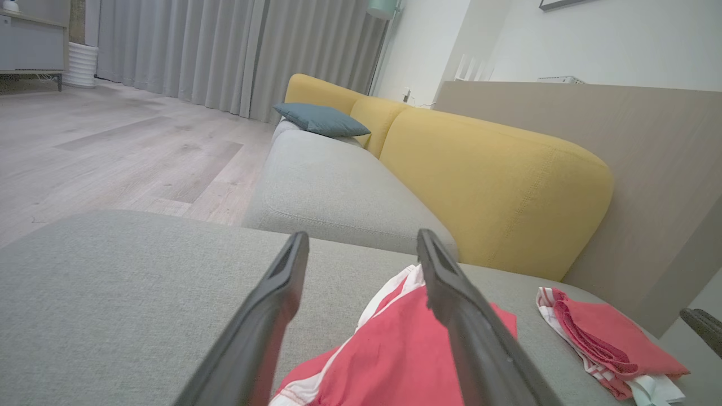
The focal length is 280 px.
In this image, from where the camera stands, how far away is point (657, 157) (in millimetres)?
657

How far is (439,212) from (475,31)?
146.4 centimetres

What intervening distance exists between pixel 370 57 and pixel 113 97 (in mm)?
2729

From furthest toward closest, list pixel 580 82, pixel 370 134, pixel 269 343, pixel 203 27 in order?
pixel 203 27 → pixel 370 134 → pixel 580 82 → pixel 269 343

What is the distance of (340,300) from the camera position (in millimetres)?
327

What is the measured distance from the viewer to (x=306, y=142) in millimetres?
1241

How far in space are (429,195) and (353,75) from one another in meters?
2.993

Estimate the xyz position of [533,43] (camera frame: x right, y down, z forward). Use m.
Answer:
(0.956, -0.952, 1.482)

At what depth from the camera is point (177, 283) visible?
0.283 meters

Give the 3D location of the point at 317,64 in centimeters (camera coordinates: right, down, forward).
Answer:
(-52.6, -185.5, 335.1)

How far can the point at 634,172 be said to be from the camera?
0.701 m

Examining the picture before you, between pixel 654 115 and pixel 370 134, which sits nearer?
pixel 654 115

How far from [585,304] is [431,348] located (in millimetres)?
300

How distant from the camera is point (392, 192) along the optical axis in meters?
0.925

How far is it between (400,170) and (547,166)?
2.484 ft

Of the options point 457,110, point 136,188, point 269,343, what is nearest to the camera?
point 269,343

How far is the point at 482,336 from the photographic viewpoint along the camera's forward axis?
0.064m

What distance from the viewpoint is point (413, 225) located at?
73.5 cm

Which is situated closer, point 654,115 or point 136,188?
point 654,115

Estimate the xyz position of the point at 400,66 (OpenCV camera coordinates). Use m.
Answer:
(0.381, -1.442, 2.646)

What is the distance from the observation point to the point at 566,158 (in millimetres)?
651

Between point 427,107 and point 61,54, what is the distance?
9.370 ft
